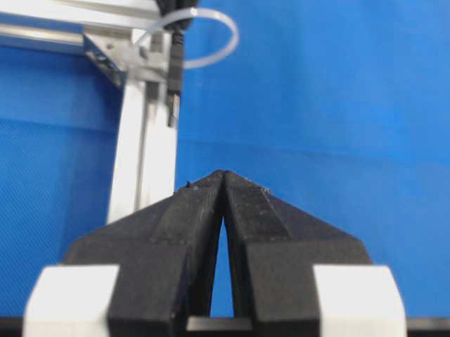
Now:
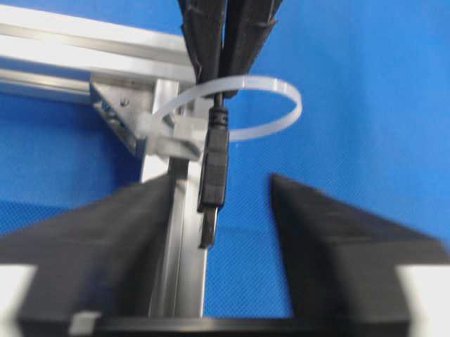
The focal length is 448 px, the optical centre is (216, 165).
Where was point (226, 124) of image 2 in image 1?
[182, 43]
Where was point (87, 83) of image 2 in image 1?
[81, 35]
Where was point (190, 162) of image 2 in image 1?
[161, 84]
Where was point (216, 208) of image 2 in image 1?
[175, 95]
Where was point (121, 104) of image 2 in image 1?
[108, 48]
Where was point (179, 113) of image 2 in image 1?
[152, 51]
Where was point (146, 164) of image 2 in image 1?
[128, 87]
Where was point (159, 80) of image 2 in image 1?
[134, 30]
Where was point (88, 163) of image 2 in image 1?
[84, 96]
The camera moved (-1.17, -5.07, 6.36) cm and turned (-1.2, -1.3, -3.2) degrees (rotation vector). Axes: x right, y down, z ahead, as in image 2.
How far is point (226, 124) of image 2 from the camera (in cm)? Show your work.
Match in image 1: (182, 43)
Lens distortion: small
Corrected for the turn = (182, 43) rotated by (1.2, 1.3, 3.2) degrees = (199, 32)
Disparity in y = 32 - 124 = -92 px
Pixels from centre = 32 - 165 = -133 px
Depth = (focal length * move down - pixels from centre * move ahead) / disparity = (448 * (-5.07) - (-133) * 6.36) / (-92) = (-2271.36 - (-845.88)) / (-92) = -1425.48 / (-92) = 15.5 cm
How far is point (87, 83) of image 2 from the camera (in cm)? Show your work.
Match in image 1: (81, 35)
Lens distortion: small
Corrected for the turn = (81, 35) rotated by (1.2, 1.3, 3.2) degrees = (99, 19)
Disparity in y = 19 - 83 = -64 px
Pixels from centre = 19 - 165 = -146 px
Depth = (focal length * move down - pixels from centre * move ahead) / disparity = (448 * (-5.07) - (-146) * 6.36) / (-64) = (-2271.36 - (-928.56)) / (-64) = -1342.8 / (-64) = 21.0 cm
